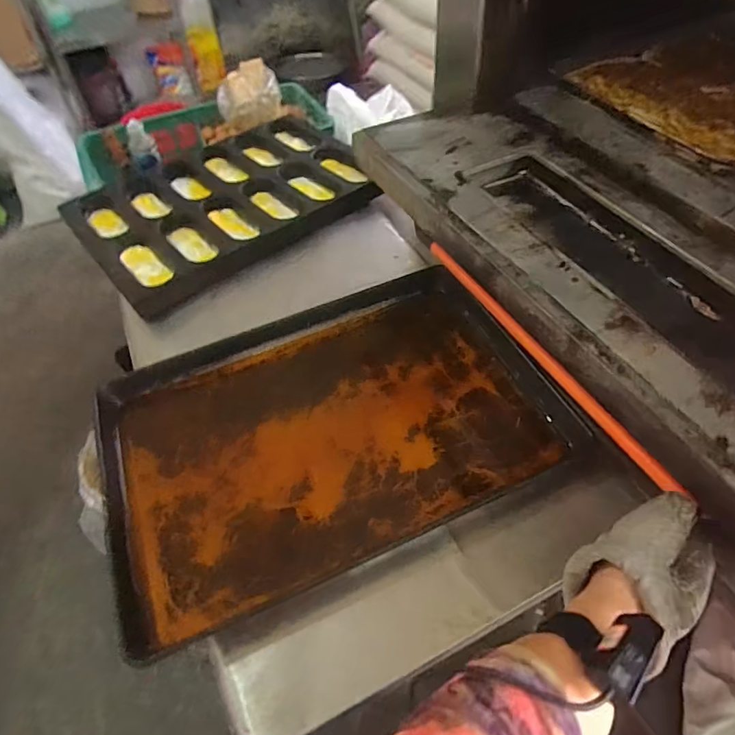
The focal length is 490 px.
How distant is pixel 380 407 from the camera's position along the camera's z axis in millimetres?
734

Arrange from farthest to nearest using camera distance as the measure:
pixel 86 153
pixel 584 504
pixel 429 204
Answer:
pixel 86 153
pixel 429 204
pixel 584 504

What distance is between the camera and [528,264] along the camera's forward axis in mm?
610

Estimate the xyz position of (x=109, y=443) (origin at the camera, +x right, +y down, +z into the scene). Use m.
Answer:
(-0.375, 0.111, 0.714)

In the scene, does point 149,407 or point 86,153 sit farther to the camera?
point 86,153

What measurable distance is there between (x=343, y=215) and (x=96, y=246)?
0.525 metres

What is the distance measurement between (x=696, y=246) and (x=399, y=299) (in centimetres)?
44.2

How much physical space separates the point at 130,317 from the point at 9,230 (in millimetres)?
2026

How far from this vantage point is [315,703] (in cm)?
51.7

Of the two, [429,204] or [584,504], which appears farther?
[429,204]

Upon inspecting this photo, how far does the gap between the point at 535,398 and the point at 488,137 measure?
444 millimetres

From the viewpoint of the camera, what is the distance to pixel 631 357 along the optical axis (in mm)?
510

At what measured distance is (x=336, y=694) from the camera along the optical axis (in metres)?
0.519

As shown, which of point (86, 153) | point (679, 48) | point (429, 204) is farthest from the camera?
point (86, 153)

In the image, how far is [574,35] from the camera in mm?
822

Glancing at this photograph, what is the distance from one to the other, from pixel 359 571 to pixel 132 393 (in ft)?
1.479

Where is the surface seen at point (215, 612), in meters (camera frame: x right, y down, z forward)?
(-0.174, 0.281, 0.563)

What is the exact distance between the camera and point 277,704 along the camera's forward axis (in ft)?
1.692

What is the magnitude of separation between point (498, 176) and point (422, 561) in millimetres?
597

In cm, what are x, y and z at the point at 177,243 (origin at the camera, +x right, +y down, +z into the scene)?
(-38.2, -25.0, 98.7)

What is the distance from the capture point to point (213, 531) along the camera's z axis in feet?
2.068

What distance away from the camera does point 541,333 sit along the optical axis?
585mm

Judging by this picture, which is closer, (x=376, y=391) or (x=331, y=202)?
(x=376, y=391)
